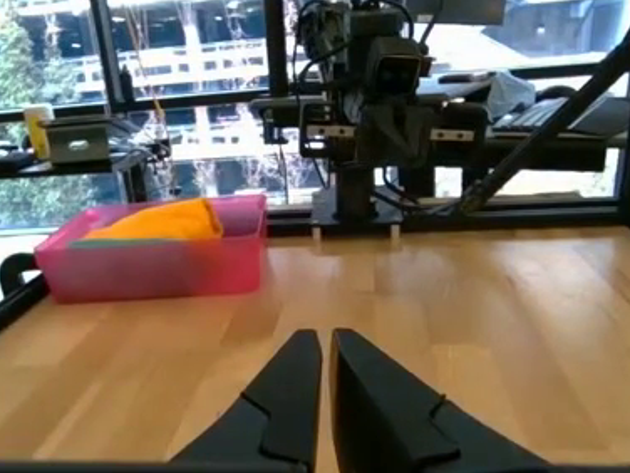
Q1. Between the spot at pixel (525, 292) and the spot at pixel (389, 267), which is further from where the shot was taken? Answer in a sentence.
A1. Ranking the spot at pixel (389, 267) and the spot at pixel (525, 292) by depth, the farther comes out as the spot at pixel (389, 267).

Q2. What is the distance between the camera and the spot at pixel (111, 452)? A rough figure will do. Tell me briefly.
A2. The spot at pixel (111, 452) sits 14 in from the camera.

Q3. How far back from the lens is the spot at pixel (113, 285)? A rough figure will do. Answer in a sentence.
A3. Along the camera's viewing axis, the spot at pixel (113, 285) is 23 in out.

Q4. What's the depth to the spot at pixel (220, 86)? A rough figure will do. Answer in a sentence.
A4. Along the camera's viewing axis, the spot at pixel (220, 86) is 127 in out.

Q5. How far is the spot at pixel (389, 267) away from the spot at pixel (429, 272)? A rough figure will do. Answer in a sentence.
A5. The spot at pixel (389, 267) and the spot at pixel (429, 272) are 2 in apart.

Q6. For this image, determine the depth of the spot at pixel (340, 239). A rough figure will do. Answer in a sentence.
A6. In this image, the depth of the spot at pixel (340, 239) is roughly 29 in.

Q7. what depth is the spot at pixel (429, 272) at
A rough figure will do. Answer in a sentence.
A7. Relative to the camera, the spot at pixel (429, 272) sits at a depth of 24 in.

